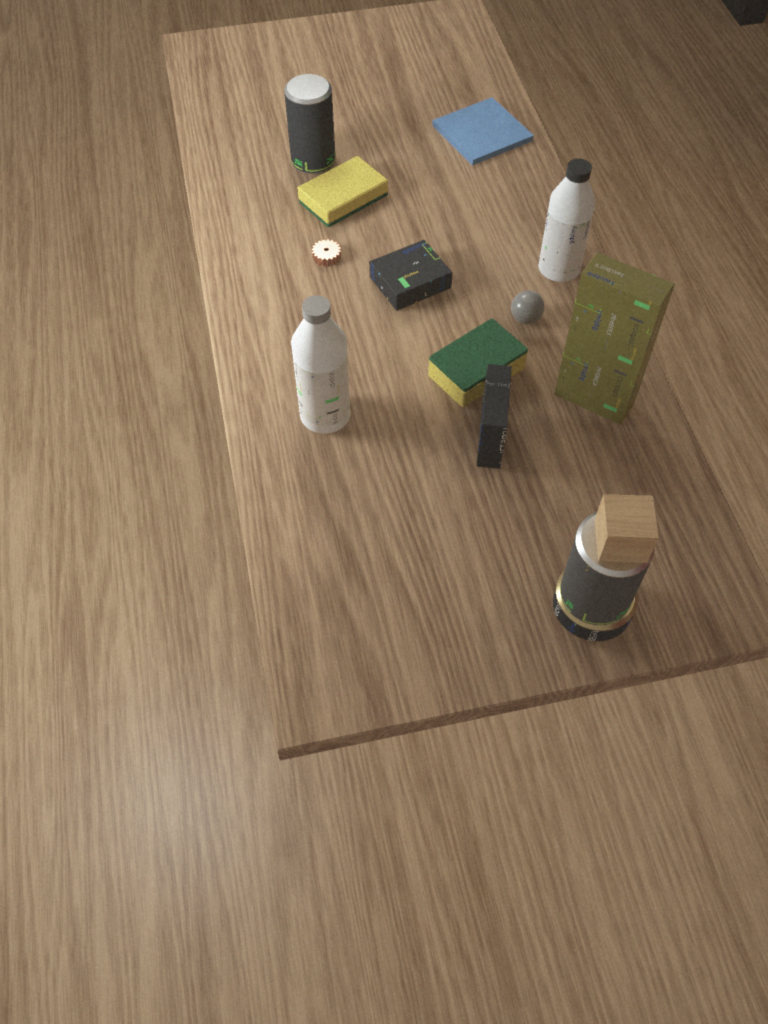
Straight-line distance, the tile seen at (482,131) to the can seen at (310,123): 0.28 metres.
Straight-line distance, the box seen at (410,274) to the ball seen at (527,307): 0.16 metres.
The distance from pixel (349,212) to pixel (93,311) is 1.31 metres.
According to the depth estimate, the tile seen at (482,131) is 1.46 metres from the camera.
